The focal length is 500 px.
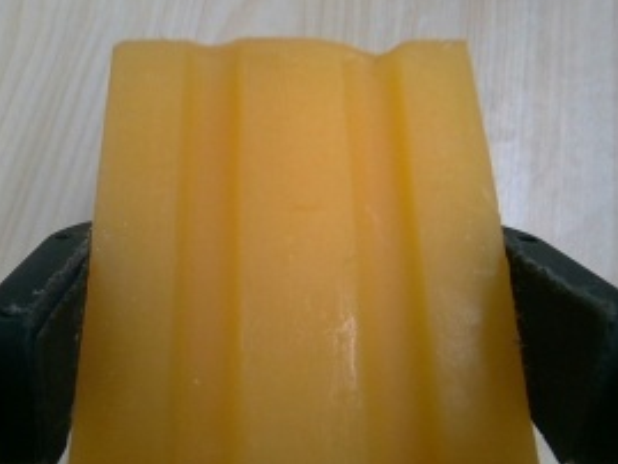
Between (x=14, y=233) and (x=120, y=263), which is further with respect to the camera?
(x=14, y=233)

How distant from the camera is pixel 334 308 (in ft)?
0.250

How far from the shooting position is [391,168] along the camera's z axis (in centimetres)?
8.4

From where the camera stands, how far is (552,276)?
0.256 feet

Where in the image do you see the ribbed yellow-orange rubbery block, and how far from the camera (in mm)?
(286,279), 76 mm

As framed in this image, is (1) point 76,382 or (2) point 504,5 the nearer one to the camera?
(1) point 76,382

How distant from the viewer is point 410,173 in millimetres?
84

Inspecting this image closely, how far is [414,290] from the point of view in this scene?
0.258 ft

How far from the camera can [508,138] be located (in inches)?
7.61

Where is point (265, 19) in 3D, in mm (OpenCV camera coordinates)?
(-18, -86, 200)

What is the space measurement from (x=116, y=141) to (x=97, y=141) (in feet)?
0.377

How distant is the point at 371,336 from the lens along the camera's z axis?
0.076 meters

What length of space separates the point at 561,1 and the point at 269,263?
0.644 ft

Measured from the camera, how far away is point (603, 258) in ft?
0.603

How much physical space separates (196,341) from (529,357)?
0.052 m

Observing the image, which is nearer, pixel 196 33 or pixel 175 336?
pixel 175 336

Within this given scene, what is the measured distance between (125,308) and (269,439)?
28 millimetres

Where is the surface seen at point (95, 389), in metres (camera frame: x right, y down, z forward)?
(-0.031, 0.023, 0.069)
